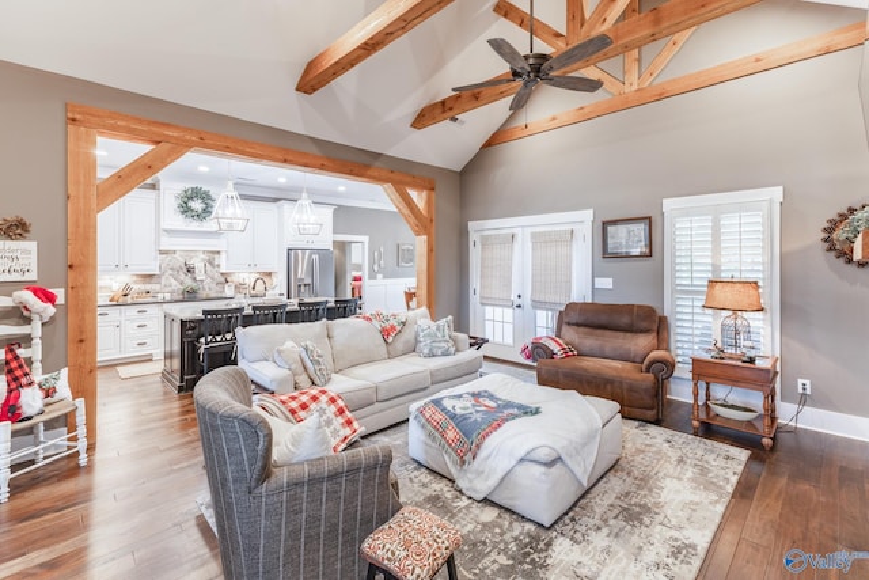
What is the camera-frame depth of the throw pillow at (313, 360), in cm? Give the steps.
Opposite edges: (304, 341), (326, 385)
Real size across the view ≈ 42.2 cm
Apparent size = √((326 − 304)² + (385 − 341)²) = 49 px
Focal length ≈ 400 px
Distance from the camera = focal length × real size / apparent size = 400 × 42.2 / 49 = 344.5 cm
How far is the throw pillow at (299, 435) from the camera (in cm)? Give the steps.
Opposite edges: (255, 408), (332, 453)
Real size across the view ≈ 36.2 cm
Apparent size = √((332 − 255)² + (453 − 408)²) = 89 px
Distance from the camera = focal length × real size / apparent size = 400 × 36.2 / 89 = 162.7 cm
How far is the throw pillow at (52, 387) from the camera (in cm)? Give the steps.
Opposite edges: (37, 383), (68, 373)
Real size across the view ≈ 23.6 cm
Apparent size = √((68 − 37)² + (383 − 373)²) = 33 px
Distance from the camera = focal length × real size / apparent size = 400 × 23.6 / 33 = 286.1 cm
